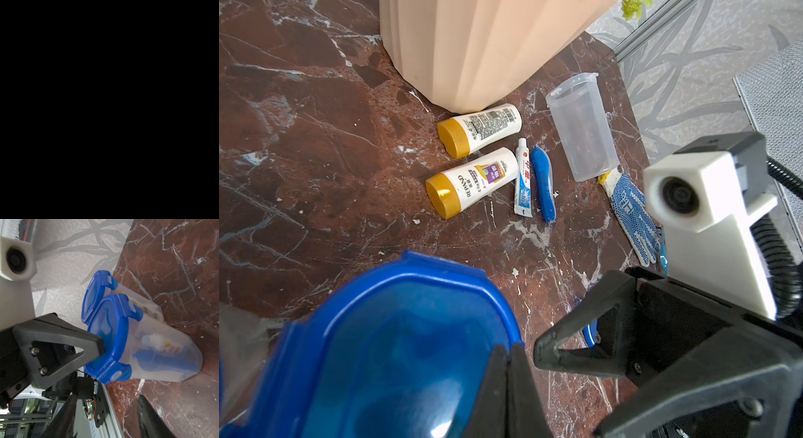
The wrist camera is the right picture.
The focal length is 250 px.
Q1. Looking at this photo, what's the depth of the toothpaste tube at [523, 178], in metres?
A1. 0.330 m.

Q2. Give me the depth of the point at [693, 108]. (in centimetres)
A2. I'd estimate 64.3 cm.

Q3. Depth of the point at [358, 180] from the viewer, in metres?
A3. About 0.218 m.

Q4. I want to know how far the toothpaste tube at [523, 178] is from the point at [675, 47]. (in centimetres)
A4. About 65.8 cm.

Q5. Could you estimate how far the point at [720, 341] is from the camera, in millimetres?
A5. Looks like 109 mm.

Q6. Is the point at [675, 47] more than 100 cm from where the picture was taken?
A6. No.

